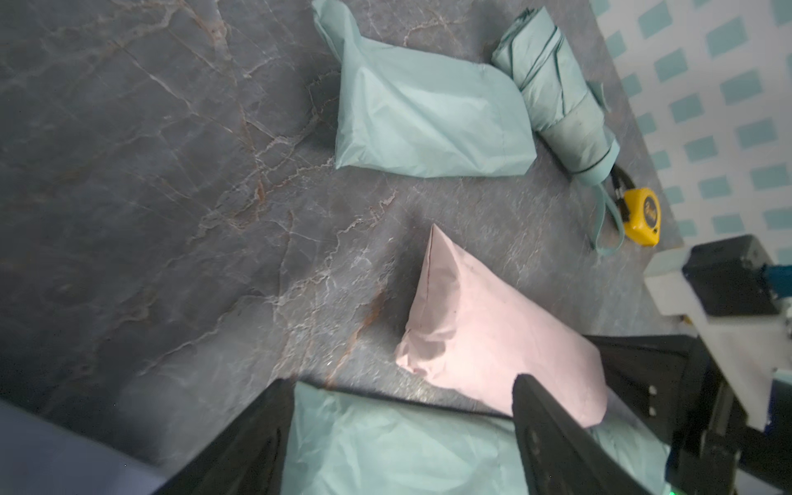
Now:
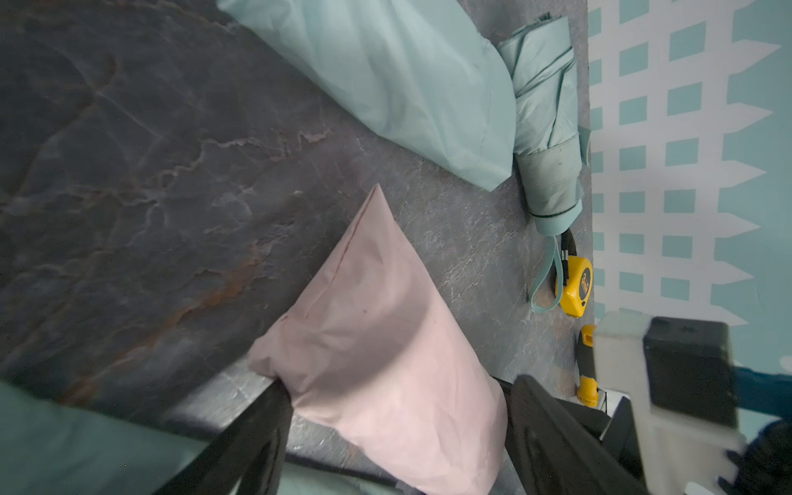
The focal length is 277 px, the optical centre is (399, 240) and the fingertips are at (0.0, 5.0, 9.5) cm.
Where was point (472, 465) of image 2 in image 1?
[574, 399]
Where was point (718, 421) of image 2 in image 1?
[764, 313]
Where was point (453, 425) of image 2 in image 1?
[543, 369]
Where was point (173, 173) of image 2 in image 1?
[330, 257]
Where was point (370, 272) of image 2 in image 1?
[449, 285]
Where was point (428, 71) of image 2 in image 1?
[446, 123]
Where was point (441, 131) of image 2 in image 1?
[468, 155]
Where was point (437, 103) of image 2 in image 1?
[459, 138]
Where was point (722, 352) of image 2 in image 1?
[743, 262]
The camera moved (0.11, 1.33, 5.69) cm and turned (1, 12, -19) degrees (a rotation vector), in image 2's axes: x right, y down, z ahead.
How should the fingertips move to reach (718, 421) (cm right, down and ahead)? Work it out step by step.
Same point in image 1: (764, 313)
Lens distortion: small
Without the rotation = (764, 313) rotated by (-1, -12, 19) degrees = (608, 389)
Disparity in x = 608 − 718 = -110 px
Pixels from centre = 608 − 399 = 209 px
Depth = (focal length × move right − pixels from centre × move ahead) / disparity = (277 × 0.11 − 209 × 5.69) / (-110) = (30.47 − 1189.21) / (-110) = -1158.74 / (-110) = 10.5 cm
Right of the camera ≈ 12.1 cm
Down from the camera ≈ 6.5 cm
Offset = (right, down, depth) − fingertips = (12.1, 6.5, 10.5) − (0.0, 5.0, 9.5) = (12.1, 1.5, 1.0) cm
Between the fingers? no
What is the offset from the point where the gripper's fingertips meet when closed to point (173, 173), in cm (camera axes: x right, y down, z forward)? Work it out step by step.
Same point in image 1: (330, 257)
Lens distortion: small
Without the rotation = (330, 257) rotated by (-1, -12, 19) degrees = (262, 228)
Disparity in x = 262 − 173 = 89 px
Pixels from centre = 262 − 399 = -137 px
Depth = (focal length × move right − pixels from centre × move ahead) / disparity = (277 × 0.11 − (-137) × 5.69) / 89 = (30.47 − (-779.53)) / 89 = 810 / 89 = 9.1 cm
Right of the camera = (x − centre x) × depth / focal length = (173 − 399) × 9.1 / 277 = -7.4 cm
Down from the camera = (y − centre y) × depth / focal length = (173 − 240) × 9.1 / 277 = -2.2 cm
Offset = (right, down, depth) − fingertips = (-7.4, -2.2, 9.1) − (0.0, 5.0, 9.5) = (-7.4, -7.2, -0.4) cm
Between the fingers? no
